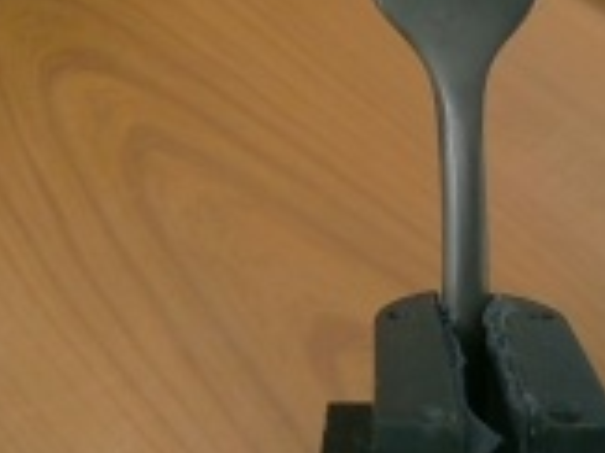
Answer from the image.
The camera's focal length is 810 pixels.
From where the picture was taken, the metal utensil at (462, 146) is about 3.7 inches away.
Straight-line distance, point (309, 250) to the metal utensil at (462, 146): 4.9 inches.
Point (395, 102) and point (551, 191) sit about 2.1 inches from each other.
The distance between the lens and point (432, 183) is 8.4 inches.
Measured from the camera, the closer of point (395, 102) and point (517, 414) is point (517, 414).
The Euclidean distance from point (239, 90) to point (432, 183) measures 2.7 inches.
